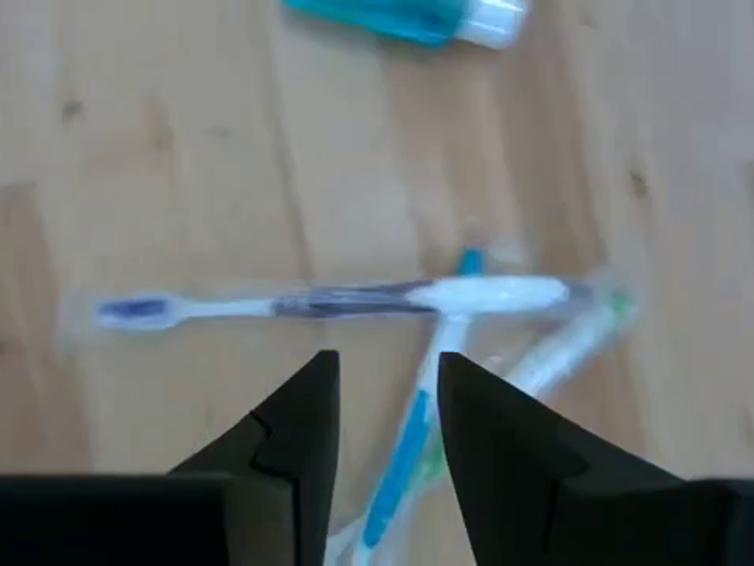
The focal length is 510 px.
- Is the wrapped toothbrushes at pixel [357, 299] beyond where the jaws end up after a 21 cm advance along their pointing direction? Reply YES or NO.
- NO.
